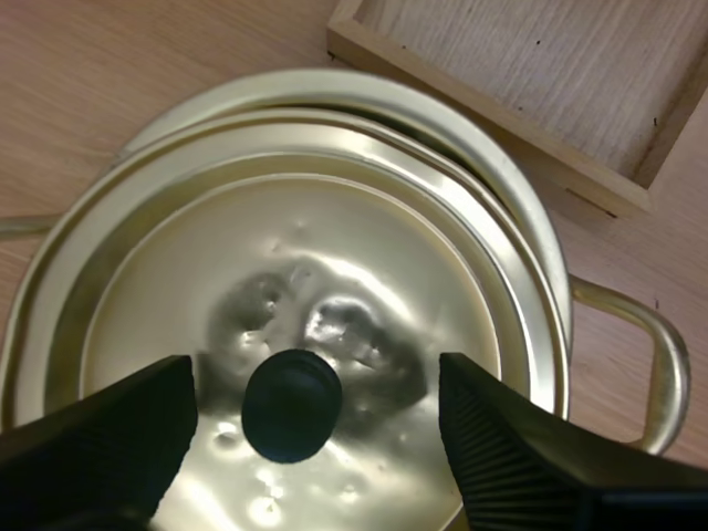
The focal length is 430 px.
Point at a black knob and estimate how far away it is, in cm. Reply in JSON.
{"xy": [292, 404], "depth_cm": 11.7}
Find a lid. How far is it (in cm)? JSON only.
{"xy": [332, 277], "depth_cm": 13.8}
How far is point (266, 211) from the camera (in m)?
0.137
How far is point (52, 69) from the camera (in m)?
0.191
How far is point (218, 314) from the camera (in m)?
0.138
